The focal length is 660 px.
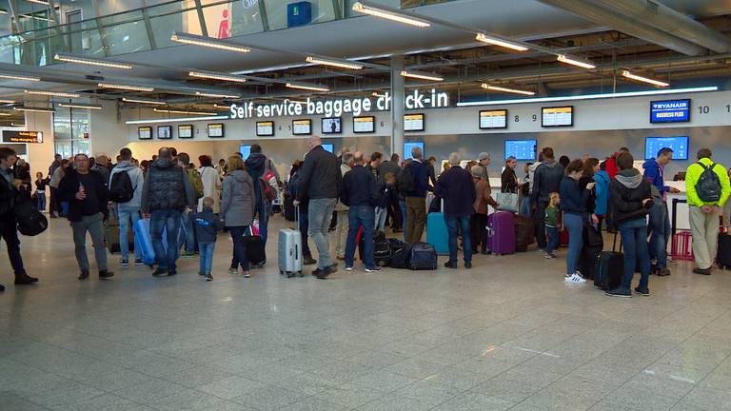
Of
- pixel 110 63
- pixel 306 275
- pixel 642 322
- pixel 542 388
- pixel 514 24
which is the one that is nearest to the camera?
pixel 542 388

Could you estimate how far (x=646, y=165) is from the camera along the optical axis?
9844 millimetres

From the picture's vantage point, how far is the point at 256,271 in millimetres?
9109

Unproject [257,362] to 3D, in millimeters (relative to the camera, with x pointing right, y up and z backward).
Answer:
(-808, -1171, -4961)

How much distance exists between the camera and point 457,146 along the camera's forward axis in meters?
21.7

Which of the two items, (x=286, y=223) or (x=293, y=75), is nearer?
(x=286, y=223)

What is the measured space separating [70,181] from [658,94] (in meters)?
12.7

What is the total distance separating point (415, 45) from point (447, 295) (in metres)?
7.31

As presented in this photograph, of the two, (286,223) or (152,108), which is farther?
(152,108)

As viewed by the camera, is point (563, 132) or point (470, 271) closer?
point (470, 271)

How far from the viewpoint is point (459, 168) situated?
9.59m

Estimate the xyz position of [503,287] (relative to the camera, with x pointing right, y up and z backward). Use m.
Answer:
(1.65, -0.99, -7.94)

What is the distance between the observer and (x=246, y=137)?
24453 millimetres

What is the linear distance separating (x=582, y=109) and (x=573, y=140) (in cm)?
263

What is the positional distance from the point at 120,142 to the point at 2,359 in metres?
22.9

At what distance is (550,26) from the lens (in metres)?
11.5

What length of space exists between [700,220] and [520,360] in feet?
16.8

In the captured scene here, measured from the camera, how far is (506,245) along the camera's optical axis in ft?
35.5

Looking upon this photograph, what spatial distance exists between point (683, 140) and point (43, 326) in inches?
601

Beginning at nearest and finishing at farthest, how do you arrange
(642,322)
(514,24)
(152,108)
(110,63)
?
(642,322) < (514,24) < (110,63) < (152,108)

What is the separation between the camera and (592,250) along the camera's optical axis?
836 cm

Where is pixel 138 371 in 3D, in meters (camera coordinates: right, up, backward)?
(-1.62, -1.19, -4.73)

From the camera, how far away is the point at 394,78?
1541 centimetres
